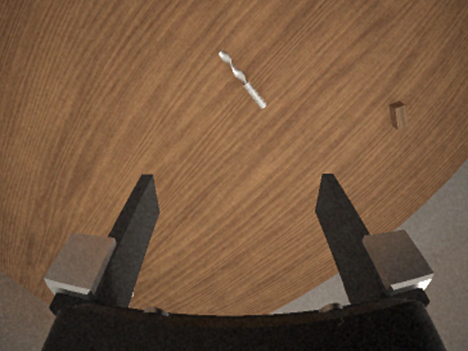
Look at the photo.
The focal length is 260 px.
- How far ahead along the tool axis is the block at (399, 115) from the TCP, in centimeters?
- approximately 19.9 centimeters
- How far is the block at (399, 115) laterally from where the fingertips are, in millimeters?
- right: 219 millimeters
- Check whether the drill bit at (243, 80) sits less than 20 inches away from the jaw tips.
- yep
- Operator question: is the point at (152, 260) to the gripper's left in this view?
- yep
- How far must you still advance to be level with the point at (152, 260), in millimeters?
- approximately 225 millimeters
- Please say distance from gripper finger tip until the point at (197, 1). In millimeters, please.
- approximately 240 millimeters
